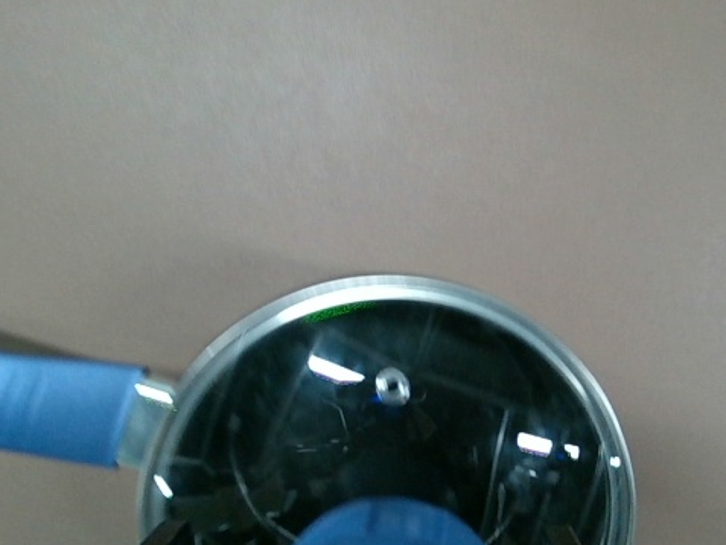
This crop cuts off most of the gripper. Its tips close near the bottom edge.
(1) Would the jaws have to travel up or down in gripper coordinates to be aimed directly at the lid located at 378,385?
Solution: up
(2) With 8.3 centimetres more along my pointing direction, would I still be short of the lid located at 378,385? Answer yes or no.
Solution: no
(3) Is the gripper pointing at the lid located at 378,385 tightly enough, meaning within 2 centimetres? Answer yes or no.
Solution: no
